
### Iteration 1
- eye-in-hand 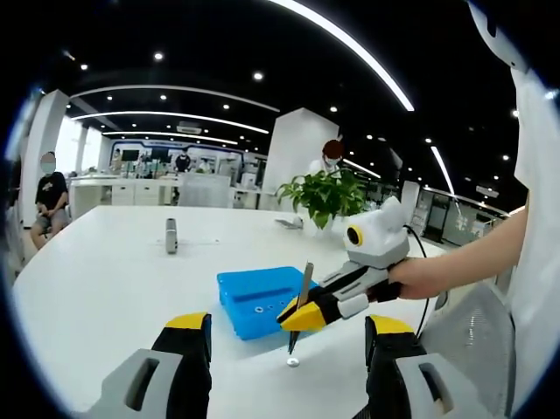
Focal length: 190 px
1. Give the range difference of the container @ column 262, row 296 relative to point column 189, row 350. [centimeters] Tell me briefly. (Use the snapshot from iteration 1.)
Looks like 27.9 centimeters.

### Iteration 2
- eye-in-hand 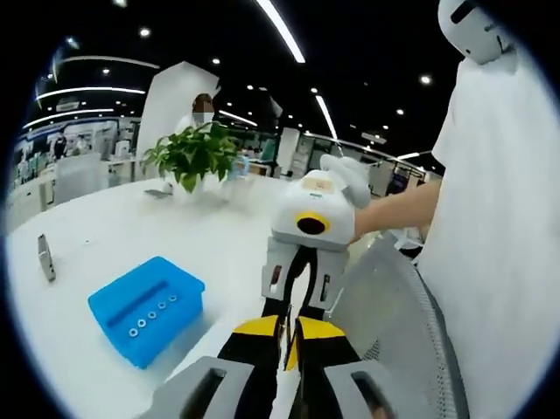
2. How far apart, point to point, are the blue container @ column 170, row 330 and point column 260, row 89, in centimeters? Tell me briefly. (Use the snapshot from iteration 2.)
About 438.0 centimeters apart.
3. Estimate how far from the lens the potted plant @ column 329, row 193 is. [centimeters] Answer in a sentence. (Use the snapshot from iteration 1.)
I'd estimate 72.1 centimeters.
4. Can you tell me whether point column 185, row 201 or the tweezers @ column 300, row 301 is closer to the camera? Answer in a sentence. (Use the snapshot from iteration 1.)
The tweezers @ column 300, row 301 are closer.
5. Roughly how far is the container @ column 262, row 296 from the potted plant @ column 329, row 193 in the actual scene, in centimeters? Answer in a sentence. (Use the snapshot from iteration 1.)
That's roughly 51.3 centimeters.
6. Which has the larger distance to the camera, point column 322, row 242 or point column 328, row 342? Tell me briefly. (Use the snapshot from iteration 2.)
point column 322, row 242
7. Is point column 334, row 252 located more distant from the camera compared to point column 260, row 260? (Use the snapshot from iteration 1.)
Yes.
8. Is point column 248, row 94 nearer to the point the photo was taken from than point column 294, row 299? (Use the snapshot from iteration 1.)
No.
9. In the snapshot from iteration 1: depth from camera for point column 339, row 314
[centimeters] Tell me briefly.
Roughly 17.9 centimeters from the viewpoint.
